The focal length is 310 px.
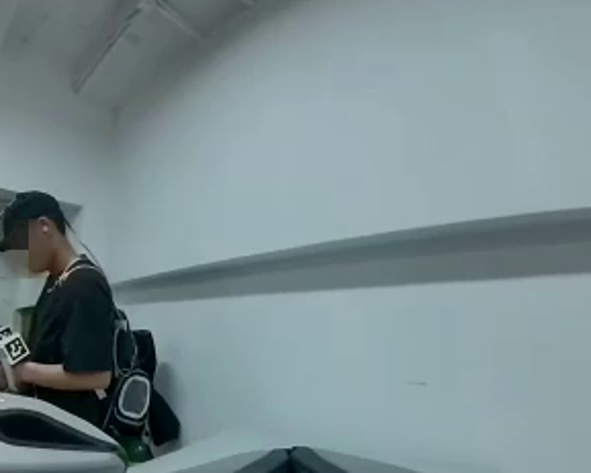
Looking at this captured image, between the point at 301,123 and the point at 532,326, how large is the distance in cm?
106.1

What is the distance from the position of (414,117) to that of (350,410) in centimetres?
101.8

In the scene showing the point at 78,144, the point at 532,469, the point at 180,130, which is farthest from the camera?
the point at 78,144

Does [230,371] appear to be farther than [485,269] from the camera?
Yes

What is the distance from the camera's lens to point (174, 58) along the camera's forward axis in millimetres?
2027

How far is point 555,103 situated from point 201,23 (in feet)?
6.237

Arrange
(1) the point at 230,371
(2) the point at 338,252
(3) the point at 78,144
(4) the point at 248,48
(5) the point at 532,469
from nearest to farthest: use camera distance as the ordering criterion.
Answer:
(5) the point at 532,469 → (2) the point at 338,252 → (1) the point at 230,371 → (4) the point at 248,48 → (3) the point at 78,144

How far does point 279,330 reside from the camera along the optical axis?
1.246 m

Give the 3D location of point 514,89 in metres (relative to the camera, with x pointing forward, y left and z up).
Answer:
(0.787, -0.629, 0.458)

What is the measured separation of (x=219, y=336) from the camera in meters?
1.442

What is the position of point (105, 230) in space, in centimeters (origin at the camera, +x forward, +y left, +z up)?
(215.8, 142.8, 8.9)

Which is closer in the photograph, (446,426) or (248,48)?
(446,426)

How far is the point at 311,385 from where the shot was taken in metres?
1.098

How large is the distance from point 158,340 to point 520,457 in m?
1.893

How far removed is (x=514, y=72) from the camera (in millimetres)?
793

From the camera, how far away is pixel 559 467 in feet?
1.859

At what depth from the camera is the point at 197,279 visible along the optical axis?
1625 mm

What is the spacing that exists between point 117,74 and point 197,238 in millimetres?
1671

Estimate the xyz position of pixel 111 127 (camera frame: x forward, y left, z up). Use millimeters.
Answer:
(2364, 1498, 941)

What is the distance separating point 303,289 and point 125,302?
1577mm

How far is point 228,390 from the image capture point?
1341 millimetres

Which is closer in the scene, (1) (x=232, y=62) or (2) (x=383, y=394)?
(2) (x=383, y=394)

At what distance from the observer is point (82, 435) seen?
0.159 m
